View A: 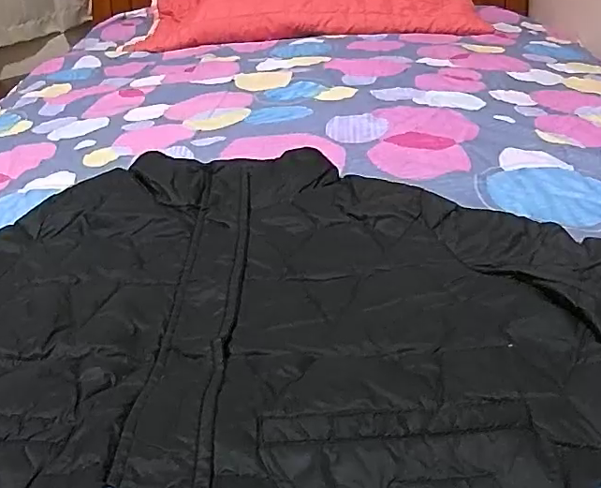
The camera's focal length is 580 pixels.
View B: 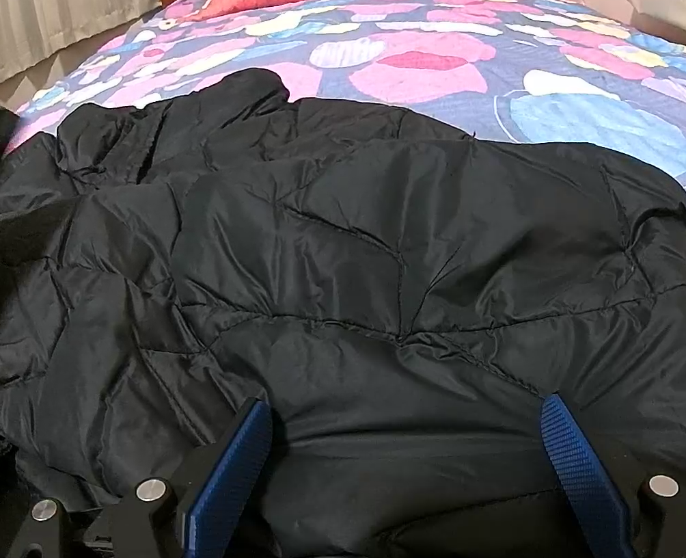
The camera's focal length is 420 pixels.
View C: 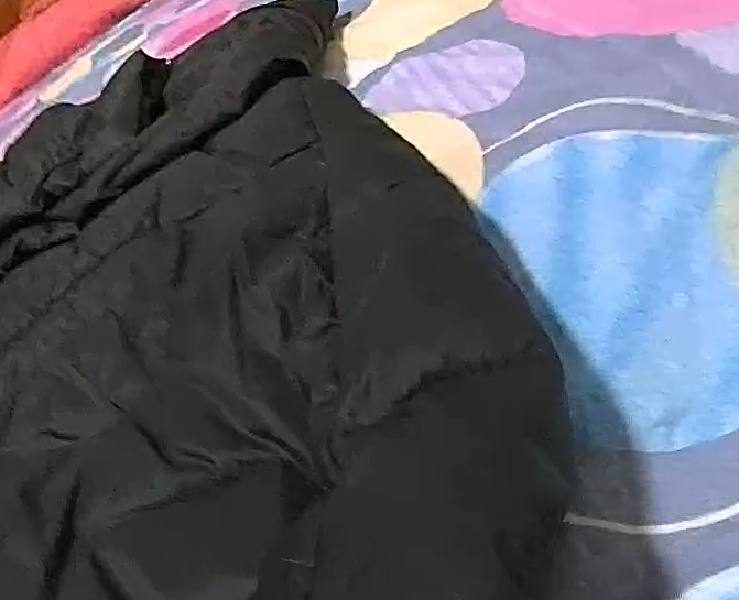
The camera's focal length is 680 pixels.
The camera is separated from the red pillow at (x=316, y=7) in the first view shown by 140.5 cm.
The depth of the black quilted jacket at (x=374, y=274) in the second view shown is 13.3 cm.
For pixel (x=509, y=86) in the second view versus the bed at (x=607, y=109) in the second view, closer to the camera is the bed at (x=607, y=109) in the second view.
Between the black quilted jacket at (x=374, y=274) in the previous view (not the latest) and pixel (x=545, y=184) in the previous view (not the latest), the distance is 7.0 cm.
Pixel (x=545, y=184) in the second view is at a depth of 13.7 cm.
